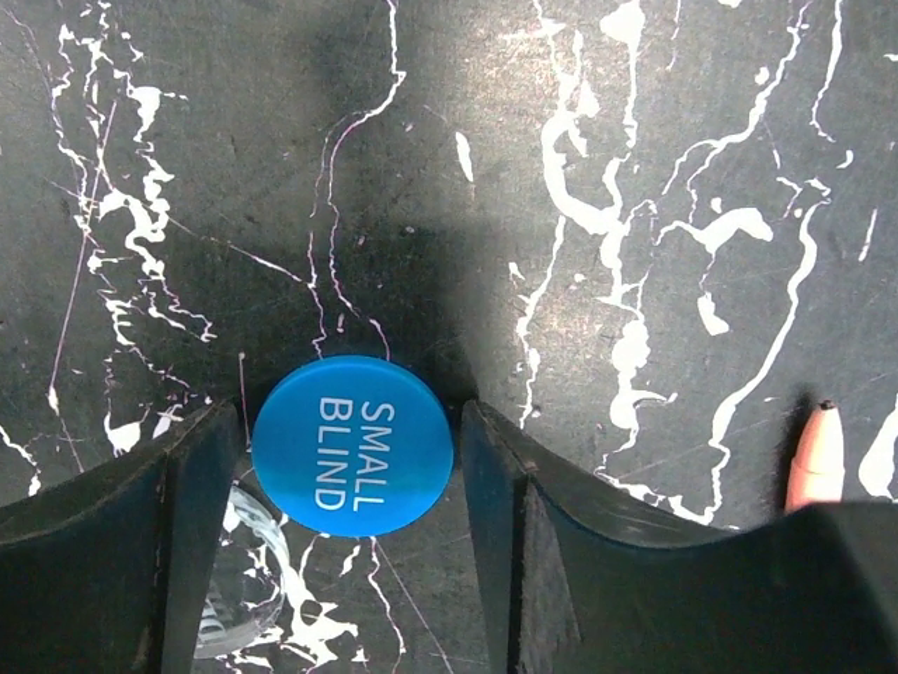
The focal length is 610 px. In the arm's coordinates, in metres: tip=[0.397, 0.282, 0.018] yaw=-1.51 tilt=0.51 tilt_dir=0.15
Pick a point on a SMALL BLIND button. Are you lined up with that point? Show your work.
SMALL BLIND button: at (352, 445)
Where the gripper would land: (345, 415)
Offset right in the picture ≈ 0.002 m
Offset up in the picture ≈ -0.004 m
Picture right, in the arm's axes = (cos(yaw), sin(yaw)) = (cos(-1.51), sin(-1.51)) = (0.061, -0.998)
Picture up, in the arm's axes = (-sin(yaw), cos(yaw)) = (0.998, 0.061)
Move = offset right × picture right + offset up × picture up = 0.002 × (0.061, -0.998) + (-0.004) × (0.998, 0.061) = (-0.004, -0.002) m
New position = tip + move = (0.397, 0.282) + (-0.004, -0.002) = (0.393, 0.280) m
Length of the move = √((-0.004)² + (-0.002)²) = 0.004 m
Lined up (within 0.02 m)? 0.004 < 0.02, so yes
